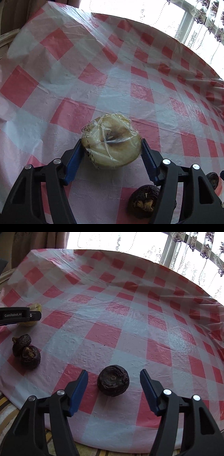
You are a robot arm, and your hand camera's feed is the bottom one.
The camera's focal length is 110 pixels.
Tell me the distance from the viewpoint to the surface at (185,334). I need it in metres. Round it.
0.27 m
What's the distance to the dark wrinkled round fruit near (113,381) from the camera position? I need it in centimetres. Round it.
12 cm
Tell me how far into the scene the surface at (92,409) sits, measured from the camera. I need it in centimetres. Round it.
11 cm
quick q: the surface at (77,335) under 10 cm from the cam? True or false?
false
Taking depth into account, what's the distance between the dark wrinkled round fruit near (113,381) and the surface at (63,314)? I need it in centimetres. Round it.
19 cm
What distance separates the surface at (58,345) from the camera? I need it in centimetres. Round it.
16 cm
